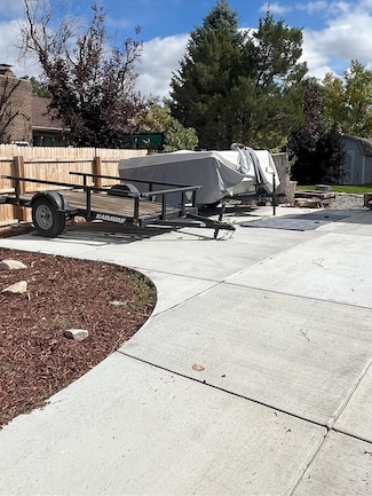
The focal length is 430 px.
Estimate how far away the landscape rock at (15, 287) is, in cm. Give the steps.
Edge pixels: (1, 290), (27, 289)
Real size ≈ 28.4 cm
Size in the image = √((27 − 1)² + (290 − 289)²) = 26 px
Distance from the camera = focal length × real size ÷ size in the image = 430 × 28.4 ÷ 26 = 469.7 cm
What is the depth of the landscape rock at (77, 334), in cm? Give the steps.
Edge pixels: (63, 333), (88, 335)
Real size ≈ 21.9 cm
Size in the image = √((88 − 63)² + (335 − 333)²) = 25 px
Distance from the camera = focal length × real size ÷ size in the image = 430 × 21.9 ÷ 25 = 376.7 cm
